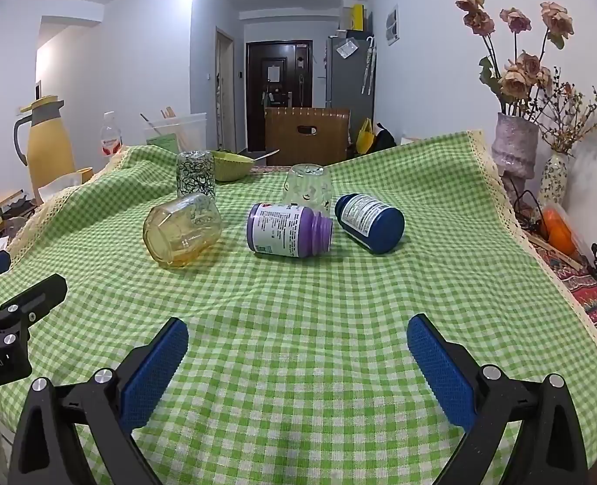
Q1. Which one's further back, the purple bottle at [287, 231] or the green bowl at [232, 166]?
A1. The green bowl, it's more distant.

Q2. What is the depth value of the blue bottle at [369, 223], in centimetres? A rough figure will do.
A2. I'd say 33 centimetres.

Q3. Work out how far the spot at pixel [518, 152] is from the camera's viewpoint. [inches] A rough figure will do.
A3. I'd estimate 18 inches.

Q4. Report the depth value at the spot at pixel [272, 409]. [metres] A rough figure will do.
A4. Somewhere near 0.17 metres.

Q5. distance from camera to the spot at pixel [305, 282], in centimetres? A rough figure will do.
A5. 29 centimetres from the camera.

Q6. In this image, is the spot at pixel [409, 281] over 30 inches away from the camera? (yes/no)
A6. no

